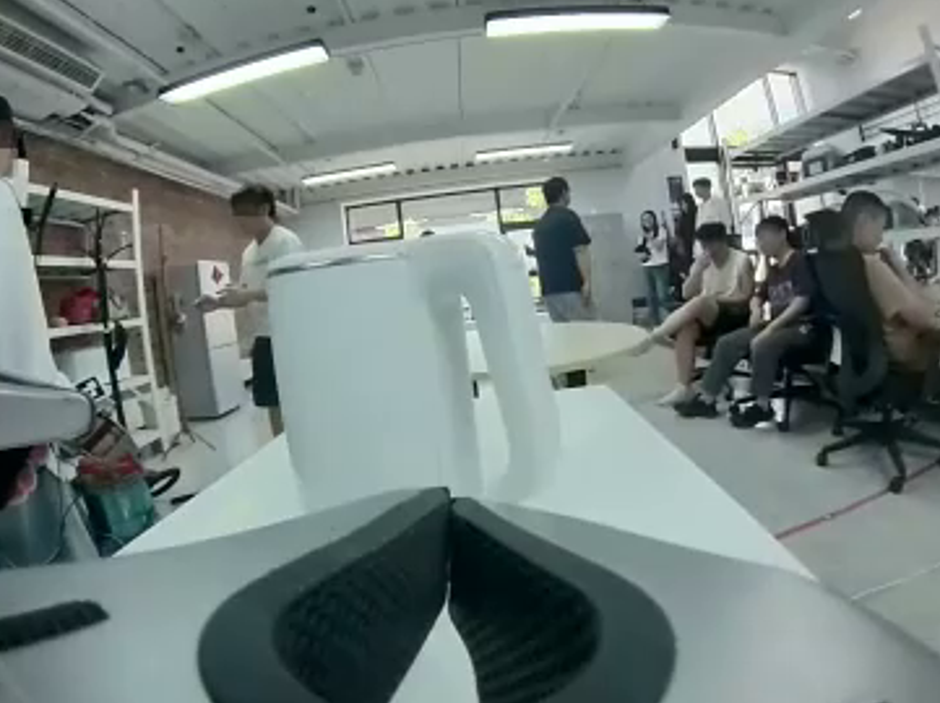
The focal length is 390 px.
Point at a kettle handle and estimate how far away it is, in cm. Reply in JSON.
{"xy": [480, 266], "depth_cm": 20.5}
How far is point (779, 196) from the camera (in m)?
2.43
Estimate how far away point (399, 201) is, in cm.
434.7
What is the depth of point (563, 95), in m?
3.56
